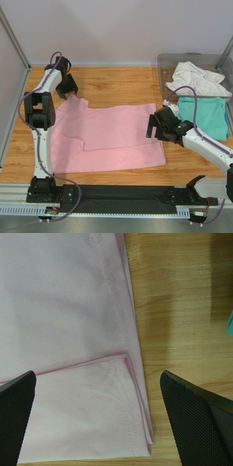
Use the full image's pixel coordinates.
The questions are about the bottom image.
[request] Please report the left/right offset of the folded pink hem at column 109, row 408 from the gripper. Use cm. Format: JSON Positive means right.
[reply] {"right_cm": 1.1}
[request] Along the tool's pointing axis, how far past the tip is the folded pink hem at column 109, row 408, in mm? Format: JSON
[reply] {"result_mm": 14}
